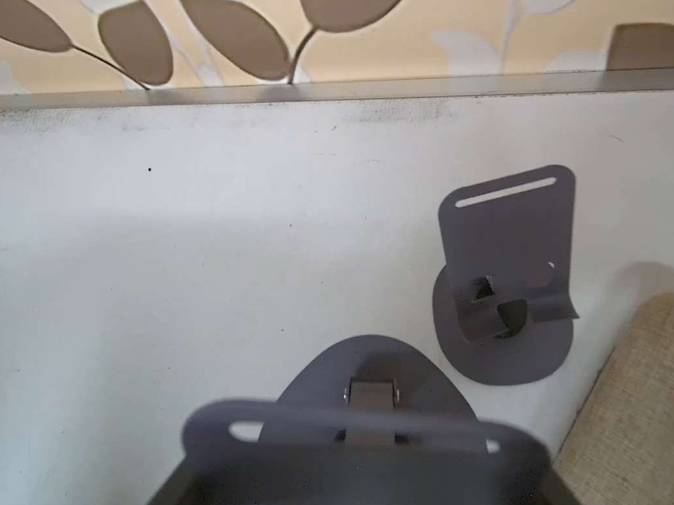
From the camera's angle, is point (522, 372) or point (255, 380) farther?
point (255, 380)

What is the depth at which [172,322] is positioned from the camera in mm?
332

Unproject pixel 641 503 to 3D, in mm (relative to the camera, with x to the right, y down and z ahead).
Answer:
(135, 102, 195)

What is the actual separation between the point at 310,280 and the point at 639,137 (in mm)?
255

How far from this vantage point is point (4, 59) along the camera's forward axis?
0.433m

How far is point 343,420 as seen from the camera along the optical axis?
0.071 m

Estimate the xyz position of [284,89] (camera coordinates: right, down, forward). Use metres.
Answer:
(-0.047, -0.142, 0.395)

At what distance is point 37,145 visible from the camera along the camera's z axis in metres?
0.444

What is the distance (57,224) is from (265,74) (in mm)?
222

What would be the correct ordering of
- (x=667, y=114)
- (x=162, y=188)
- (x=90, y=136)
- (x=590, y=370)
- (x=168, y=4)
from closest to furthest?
(x=590, y=370) → (x=667, y=114) → (x=168, y=4) → (x=162, y=188) → (x=90, y=136)

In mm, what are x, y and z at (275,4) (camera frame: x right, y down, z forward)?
(-48, -182, 329)

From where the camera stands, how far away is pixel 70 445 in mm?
316

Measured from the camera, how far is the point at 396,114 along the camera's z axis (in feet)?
1.165

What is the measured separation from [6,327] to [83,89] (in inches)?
9.00

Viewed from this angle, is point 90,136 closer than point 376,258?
No

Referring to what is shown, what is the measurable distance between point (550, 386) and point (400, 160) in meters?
0.179

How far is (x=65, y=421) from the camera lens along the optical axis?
0.324m

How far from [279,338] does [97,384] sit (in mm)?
137

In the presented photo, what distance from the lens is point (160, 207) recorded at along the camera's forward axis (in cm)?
37.7

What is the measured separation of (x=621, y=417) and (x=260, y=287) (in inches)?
9.02

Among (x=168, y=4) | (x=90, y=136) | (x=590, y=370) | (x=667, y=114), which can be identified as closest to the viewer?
(x=590, y=370)

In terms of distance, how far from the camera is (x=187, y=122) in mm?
409
